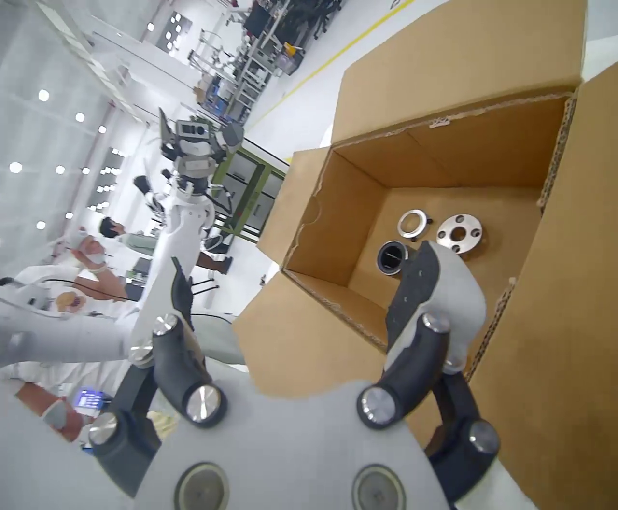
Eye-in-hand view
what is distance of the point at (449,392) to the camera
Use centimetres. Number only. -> 7.2
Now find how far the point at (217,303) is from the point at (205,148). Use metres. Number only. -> 2.770
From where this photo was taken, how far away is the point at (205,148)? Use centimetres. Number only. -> 42.5
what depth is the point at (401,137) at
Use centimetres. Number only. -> 28.2
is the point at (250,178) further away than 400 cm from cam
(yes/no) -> no
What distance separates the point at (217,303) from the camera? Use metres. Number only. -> 2.889
